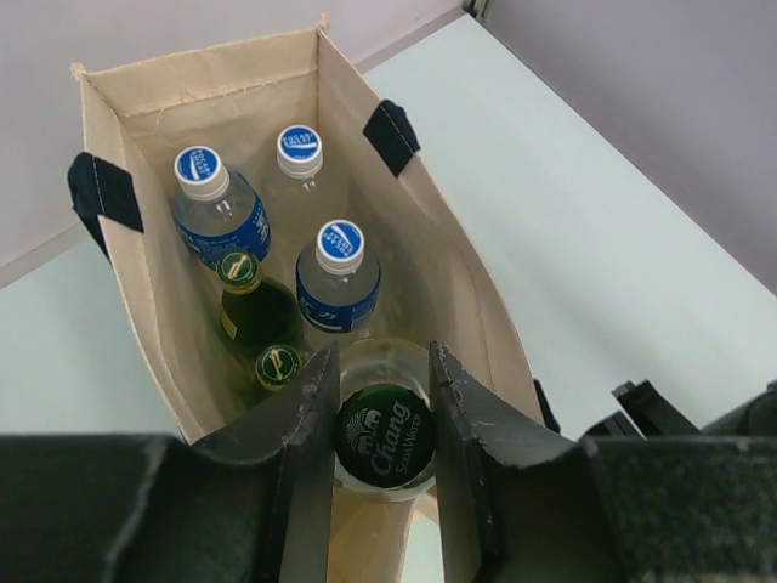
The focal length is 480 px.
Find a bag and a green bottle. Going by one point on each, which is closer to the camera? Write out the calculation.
Bag: at (225, 97), depth ≈ 29.8 cm
Green bottle: at (260, 312), depth ≈ 34.2 cm
Depths: 29.8 < 34.2
Answer: bag
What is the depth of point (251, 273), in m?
0.302
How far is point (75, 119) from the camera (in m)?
0.404
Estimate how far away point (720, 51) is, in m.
0.496
